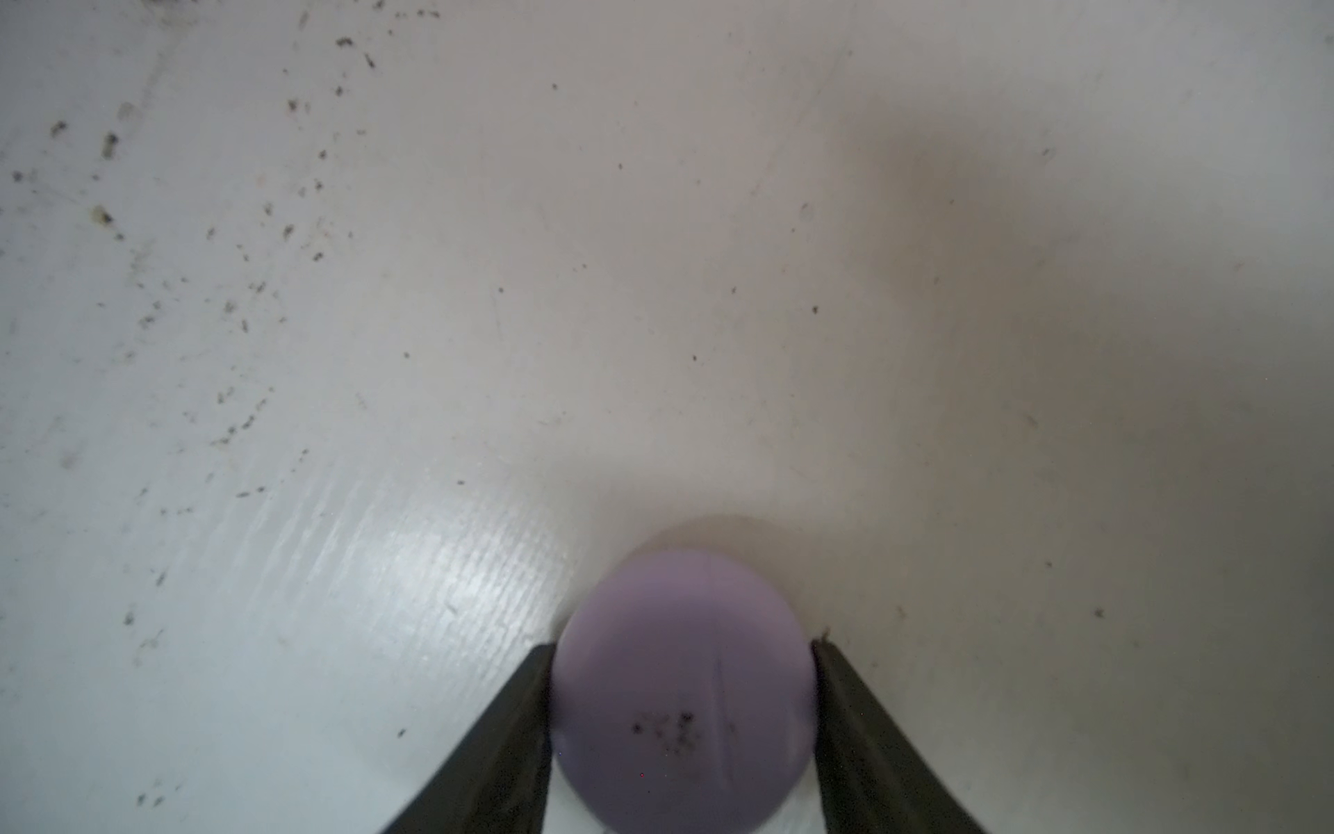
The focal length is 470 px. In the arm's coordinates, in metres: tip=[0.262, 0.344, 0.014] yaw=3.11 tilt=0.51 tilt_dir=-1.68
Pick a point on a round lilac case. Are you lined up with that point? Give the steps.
Round lilac case: at (681, 693)
Spot straight below the gripper: (678, 671)
Gap right in the picture ≈ 0.000 m
Gap up in the picture ≈ 0.005 m (as if seen from straight overhead; perspective puts the point's pixel below the landing spot)
Picture right, in the arm's axes = (cos(yaw), sin(yaw)) = (cos(3.11), sin(3.11)) = (-1.000, 0.032)
Picture up, in the arm's axes = (-sin(yaw), cos(yaw)) = (-0.032, -1.000)
Move = gap right × picture right + gap up × picture up = 0.000 × (-1.000, 0.032) + 0.005 × (-0.032, -1.000) = (0.000, -0.005) m
Goal = tip + move = (0.262, 0.344) + (0.000, -0.005) = (0.262, 0.339) m
Length of the move = √(0.000² + (-0.005)²) = 0.005 m
Lined up (within 0.02 m)? 0.005 < 0.02, so yes
